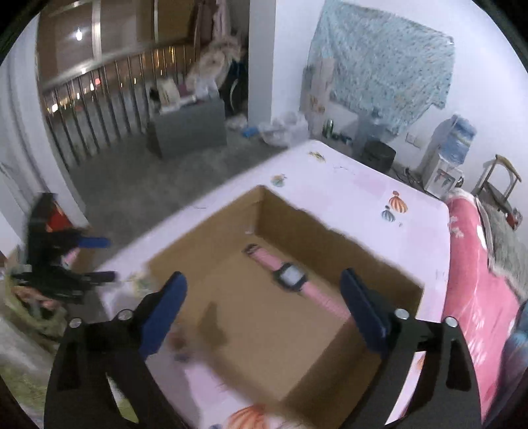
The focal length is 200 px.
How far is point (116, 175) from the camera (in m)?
1.359
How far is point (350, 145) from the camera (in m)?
1.749
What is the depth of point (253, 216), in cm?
38.0
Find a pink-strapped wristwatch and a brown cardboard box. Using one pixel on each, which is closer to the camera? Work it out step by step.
Pink-strapped wristwatch: pixel (288, 276), depth ≈ 33.7 cm
Brown cardboard box: pixel (284, 352), depth ≈ 26.0 cm
Depths: 26.0 < 33.7
Answer: brown cardboard box
